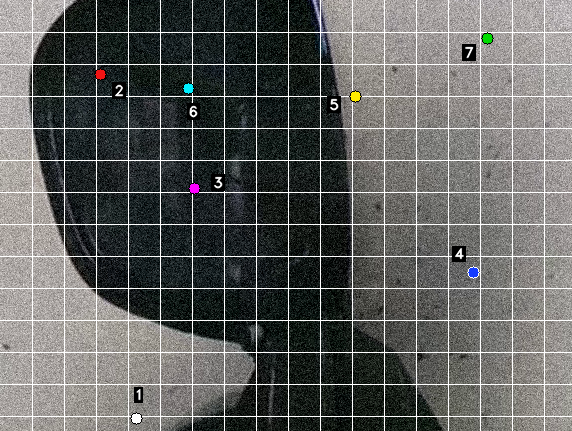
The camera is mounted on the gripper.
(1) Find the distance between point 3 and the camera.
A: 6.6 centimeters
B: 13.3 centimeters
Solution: B: 13.3 centimeters
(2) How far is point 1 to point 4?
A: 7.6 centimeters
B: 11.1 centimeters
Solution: A: 7.6 centimeters
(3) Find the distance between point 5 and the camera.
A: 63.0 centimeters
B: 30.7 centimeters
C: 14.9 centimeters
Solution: C: 14.9 centimeters
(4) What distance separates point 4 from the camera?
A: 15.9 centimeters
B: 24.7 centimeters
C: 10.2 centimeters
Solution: A: 15.9 centimeters
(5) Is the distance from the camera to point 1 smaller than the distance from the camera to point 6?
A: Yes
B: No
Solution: B: No
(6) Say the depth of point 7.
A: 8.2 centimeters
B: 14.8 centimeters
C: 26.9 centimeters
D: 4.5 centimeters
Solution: B: 14.8 centimeters
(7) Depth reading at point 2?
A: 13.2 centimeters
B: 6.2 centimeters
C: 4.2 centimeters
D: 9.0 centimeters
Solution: A: 13.2 centimeters
